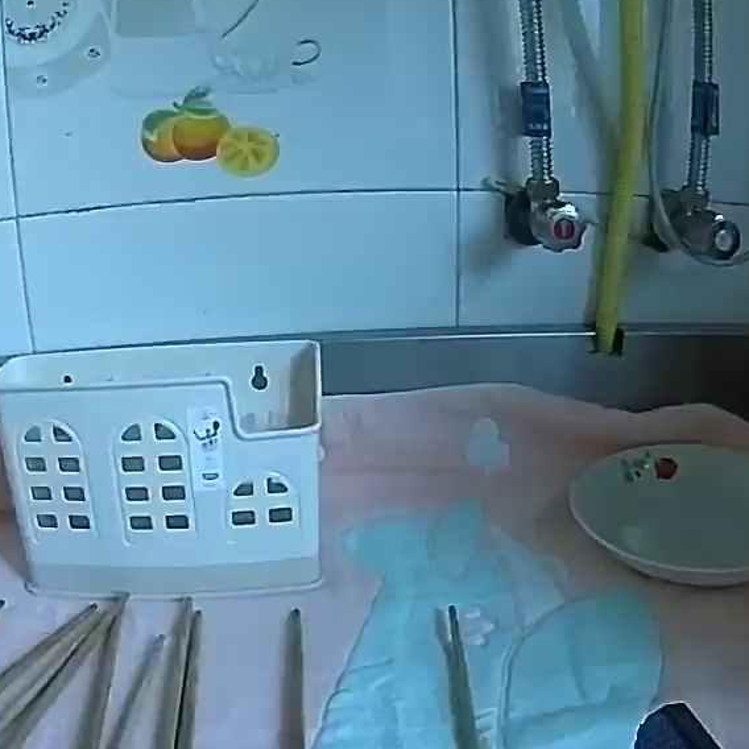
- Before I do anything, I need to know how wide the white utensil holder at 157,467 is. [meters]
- 0.188 m
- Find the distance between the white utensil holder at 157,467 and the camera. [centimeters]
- 46.2 cm
